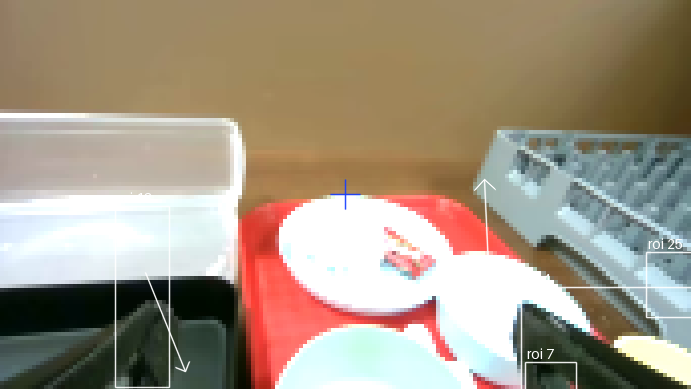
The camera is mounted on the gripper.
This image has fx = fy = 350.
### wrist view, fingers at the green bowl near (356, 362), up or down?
down

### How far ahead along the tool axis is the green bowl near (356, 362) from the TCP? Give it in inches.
4.1

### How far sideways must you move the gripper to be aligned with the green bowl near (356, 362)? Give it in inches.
0.3 to the right

